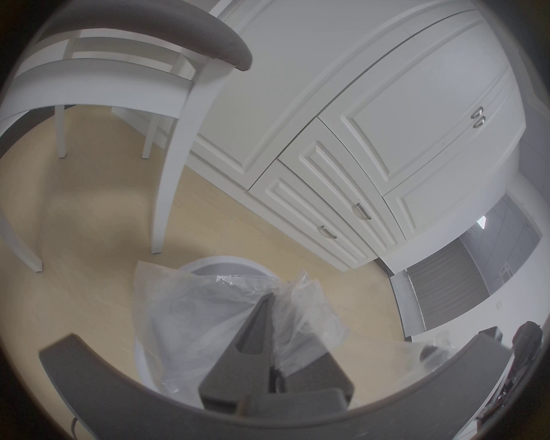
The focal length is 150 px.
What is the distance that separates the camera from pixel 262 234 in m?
0.62

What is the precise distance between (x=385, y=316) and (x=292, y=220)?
1399mm

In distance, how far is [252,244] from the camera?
0.56 meters

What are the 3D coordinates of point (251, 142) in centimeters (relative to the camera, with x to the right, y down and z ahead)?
(-7.6, -25.5, 44.9)

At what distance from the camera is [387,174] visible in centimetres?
44.9

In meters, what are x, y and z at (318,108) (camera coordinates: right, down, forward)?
(0.123, -0.321, 0.355)

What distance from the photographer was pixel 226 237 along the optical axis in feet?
1.63

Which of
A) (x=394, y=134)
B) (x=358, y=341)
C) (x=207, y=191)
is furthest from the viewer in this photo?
(x=358, y=341)

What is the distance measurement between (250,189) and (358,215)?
1.512 ft

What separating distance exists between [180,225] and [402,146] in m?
0.77

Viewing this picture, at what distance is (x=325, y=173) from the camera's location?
0.48 metres

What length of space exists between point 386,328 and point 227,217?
160.9 cm

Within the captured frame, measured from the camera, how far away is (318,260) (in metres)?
0.80

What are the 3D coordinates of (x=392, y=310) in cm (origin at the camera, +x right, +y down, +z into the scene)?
(137.1, 104.5, 128.7)

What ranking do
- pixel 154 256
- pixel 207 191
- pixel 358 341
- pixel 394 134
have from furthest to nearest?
pixel 358 341 > pixel 207 191 > pixel 394 134 > pixel 154 256

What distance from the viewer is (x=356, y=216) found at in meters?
0.58

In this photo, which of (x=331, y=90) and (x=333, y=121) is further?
(x=333, y=121)

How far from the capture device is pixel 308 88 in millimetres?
320

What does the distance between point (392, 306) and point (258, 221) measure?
6.368ft

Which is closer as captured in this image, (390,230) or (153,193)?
(153,193)

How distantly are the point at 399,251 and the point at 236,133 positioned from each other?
2.12 meters

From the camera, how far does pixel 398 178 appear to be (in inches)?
17.61

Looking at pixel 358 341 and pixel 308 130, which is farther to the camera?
pixel 358 341
